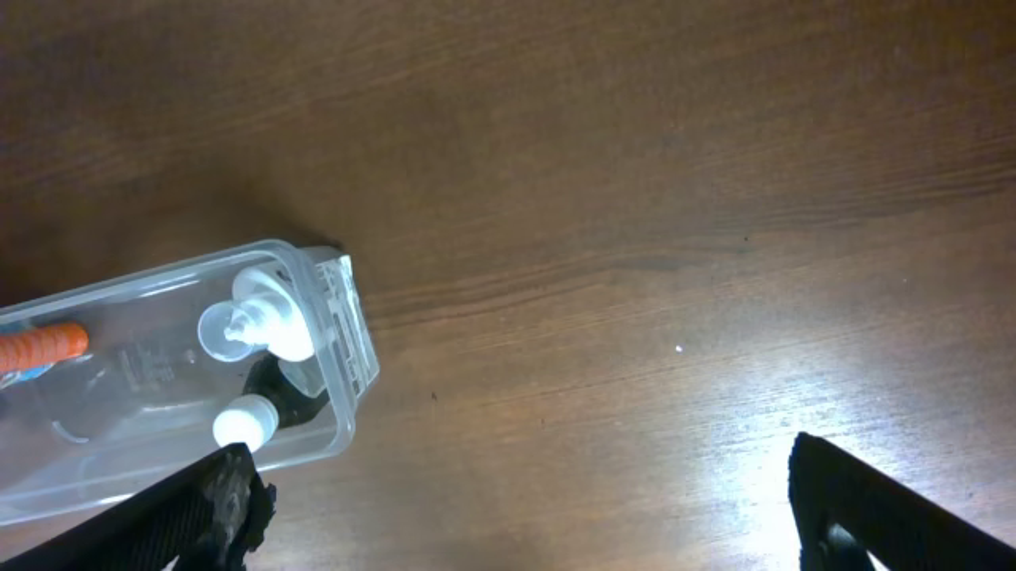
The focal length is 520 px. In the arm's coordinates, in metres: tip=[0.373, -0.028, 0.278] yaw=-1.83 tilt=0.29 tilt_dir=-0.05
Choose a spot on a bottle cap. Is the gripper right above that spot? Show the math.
Bottle cap: at (245, 425)
Spot straight below the gripper: (530, 275)
Gap right in the image ≈ -0.157 m
Gap up in the image ≈ -0.073 m
Image right, in the arm's axes = (cos(yaw), sin(yaw)) = (cos(-1.83), sin(-1.83)) = (-0.256, -0.967)
Image up, in the arm's axes = (-sin(yaw), cos(yaw)) = (0.967, -0.256)
Move = gap right × image right + gap up × image up = -0.157 × (-0.256, -0.967) + (-0.073) × (0.967, -0.256) = (-0.030, 0.171) m
Target = tip + move = (0.373, -0.028) + (-0.030, 0.171) = (0.343, 0.143) m
Length of the move = √((-0.030)² + 0.171²) = 0.174 m
Lined up (within 0.02 m)? 0.174 ≥ 0.02, so no
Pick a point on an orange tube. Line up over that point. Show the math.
Orange tube: at (34, 348)
Spot straight below the gripper: (530, 275)
Gap right in the image ≈ -0.356 m
Gap up in the image ≈ -0.052 m
Image right, in the arm's axes = (cos(yaw), sin(yaw)) = (cos(-1.83), sin(-1.83)) = (-0.256, -0.967)
Image up, in the arm's axes = (-sin(yaw), cos(yaw)) = (0.967, -0.256)
Move = gap right × image right + gap up × image up = -0.356 × (-0.256, -0.967) + (-0.052) × (0.967, -0.256) = (0.041, 0.358) m
Target = tip + move = (0.373, -0.028) + (0.041, 0.358) = (0.414, 0.330) m
Length of the move = √(0.041² + 0.358²) = 0.360 m
Lined up already (within 0.02 m)? 0.360 ≥ 0.02, so no
